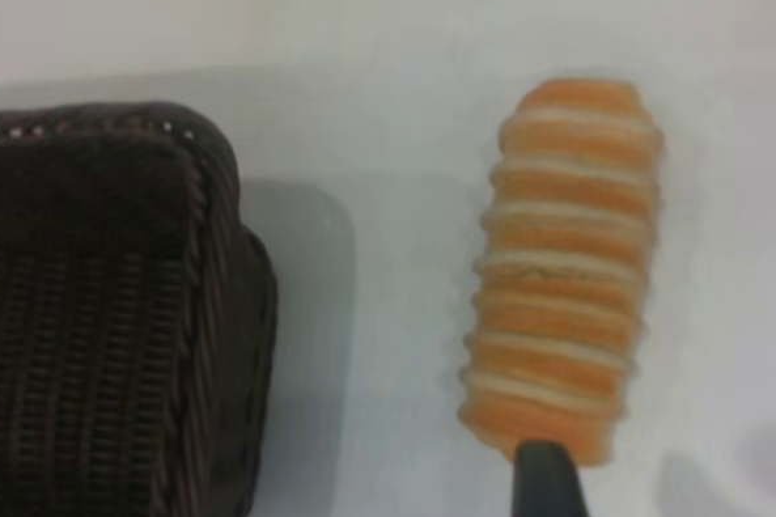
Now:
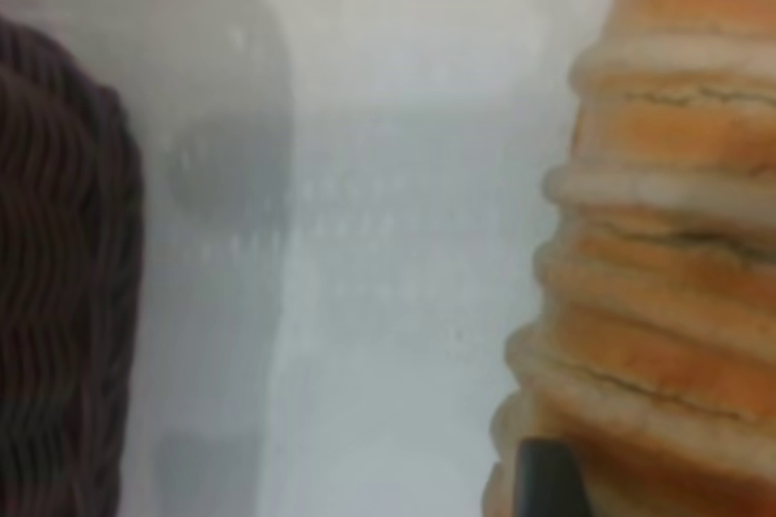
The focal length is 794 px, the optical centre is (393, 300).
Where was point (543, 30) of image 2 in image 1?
[473, 215]
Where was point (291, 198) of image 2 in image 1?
[353, 300]
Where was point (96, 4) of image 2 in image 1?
[248, 213]
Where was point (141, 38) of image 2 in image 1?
[273, 228]
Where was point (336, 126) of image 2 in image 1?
[376, 263]
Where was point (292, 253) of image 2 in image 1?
[354, 327]
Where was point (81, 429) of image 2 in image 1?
[251, 414]
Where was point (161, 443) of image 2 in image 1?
[282, 437]
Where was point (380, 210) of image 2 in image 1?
[399, 301]
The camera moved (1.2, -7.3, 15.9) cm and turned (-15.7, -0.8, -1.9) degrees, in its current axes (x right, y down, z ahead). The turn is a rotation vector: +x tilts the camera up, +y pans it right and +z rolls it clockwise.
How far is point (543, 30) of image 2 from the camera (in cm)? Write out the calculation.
Match in image 1: (473, 215)
Lens distortion: small
With the camera's turn undone = (473, 215) rotated by (15.7, 0.8, 1.9) degrees = (497, -15)
Parallax in x = 497 − 543 = -46 px
Pixels from centre = 497 − 393 = 104 px
Depth = (focal length × move right − pixels from centre × move ahead) / parallax = (794 × 1.2 − 104 × 15.9) / (-46) = (952.8 − 1653.6) / (-46) = -700.8 / (-46) = 15.2 cm
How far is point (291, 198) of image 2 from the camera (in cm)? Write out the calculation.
Match in image 1: (353, 300)
Lens distortion: small
With the camera's turn undone = (353, 300) rotated by (15.7, 0.8, 1.9) degrees = (367, 76)
Parallax in y = 76 − 198 = -122 px
Pixels from centre = 76 − 300 = -224 px
Depth = (focal length × move down − pixels from centre × move ahead) / parallax = (794 × (-7.3) − (-224) × 15.9) / (-122) = (-5796.2 − (-3561.6)) / (-122) = -2234.6 / (-122) = 18.3 cm
